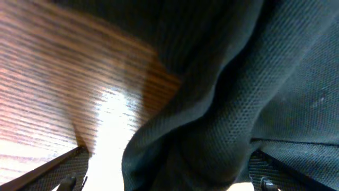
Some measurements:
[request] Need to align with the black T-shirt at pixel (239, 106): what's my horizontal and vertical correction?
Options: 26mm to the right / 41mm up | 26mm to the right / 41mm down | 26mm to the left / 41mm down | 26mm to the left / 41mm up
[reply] 26mm to the right / 41mm up
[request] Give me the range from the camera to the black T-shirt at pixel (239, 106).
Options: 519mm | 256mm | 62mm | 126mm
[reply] 62mm
